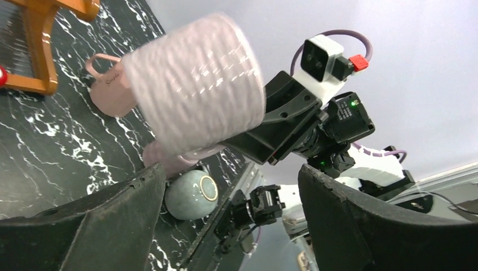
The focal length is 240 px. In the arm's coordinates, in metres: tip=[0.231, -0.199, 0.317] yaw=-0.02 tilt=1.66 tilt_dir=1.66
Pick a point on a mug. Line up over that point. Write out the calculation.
Mug: at (113, 100)
Going straight down, the gripper lands: below the image
Offset right in the image ≈ -0.024 m
Offset up in the image ≈ 0.282 m
Image right, in the arm's axes = (cos(yaw), sin(yaw)) = (cos(-0.02), sin(-0.02)) = (1.000, -0.020)
Image up, in the arm's axes = (-sin(yaw), cos(yaw)) = (0.020, 1.000)
Move = offset right * image right + offset up * image up = -0.024 * (1.000, -0.020) + 0.282 * (0.020, 1.000) = (-0.018, 0.282) m
New position = tip + move = (0.231, -0.199) + (-0.018, 0.282) = (0.213, 0.083) m
Length of the move = sqrt((-0.018)^2 + 0.282^2) = 0.283 m
Lined up before moving (within 0.02 m)? 0.283 >= 0.02, so no
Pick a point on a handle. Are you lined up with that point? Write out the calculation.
Handle: at (90, 70)
Going straight down, the gripper lands: below the image
Offset right in the image ≈ -0.083 m
Offset up in the image ≈ 0.330 m
Image right, in the arm's axes = (cos(yaw), sin(yaw)) = (cos(-0.02), sin(-0.02)) = (1.000, -0.020)
Image up, in the arm's axes = (-sin(yaw), cos(yaw)) = (0.020, 1.000)
Move = offset right * image right + offset up * image up = -0.083 * (1.000, -0.020) + 0.330 * (0.020, 1.000) = (-0.076, 0.332) m
New position = tip + move = (0.231, -0.199) + (-0.076, 0.332) = (0.155, 0.133) m
Length of the move = sqrt((-0.076)^2 + 0.332^2) = 0.341 m
Lined up (within 0.02 m)? 0.341 >= 0.02, so no
